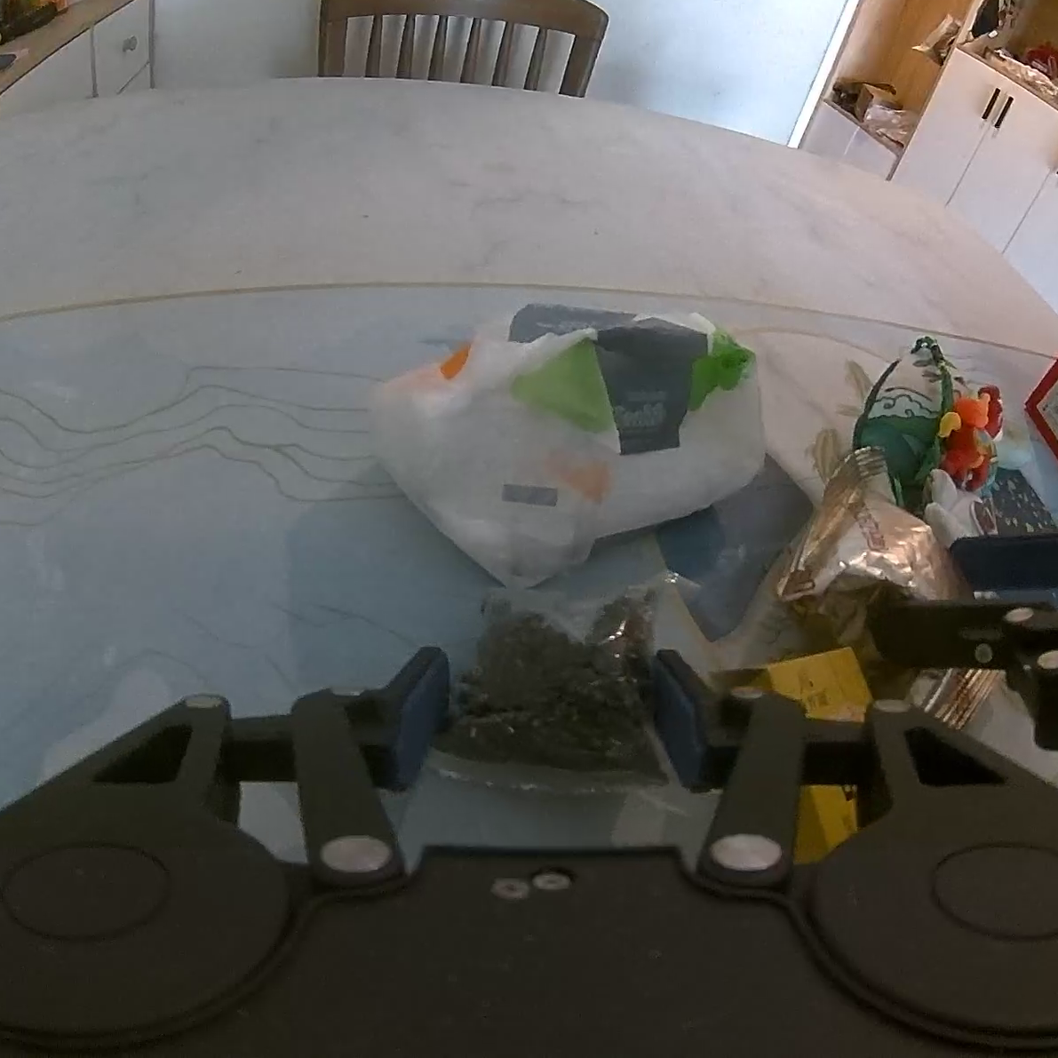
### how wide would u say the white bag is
~72 millimeters.

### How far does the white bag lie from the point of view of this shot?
~179 millimeters.

